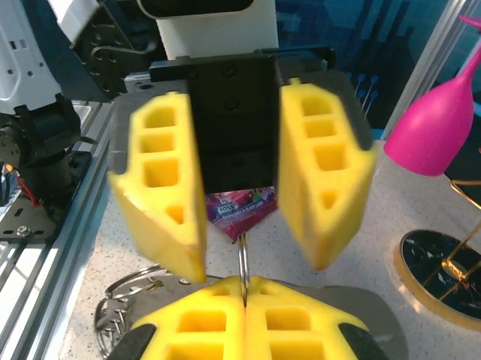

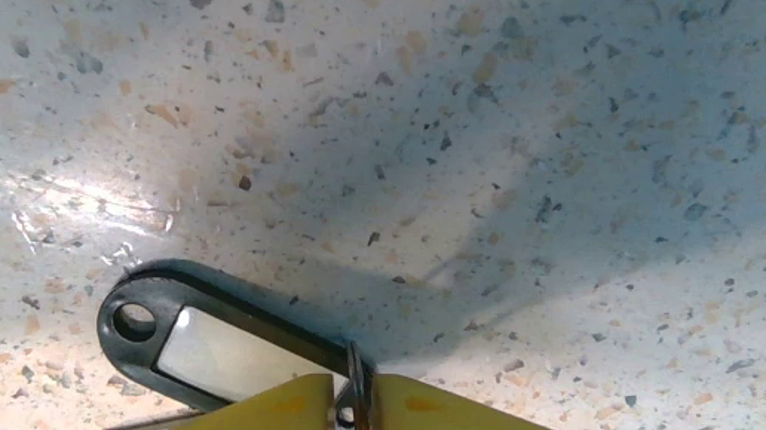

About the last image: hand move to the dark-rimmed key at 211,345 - Left by 2cm, up by 1cm, forward by 1cm
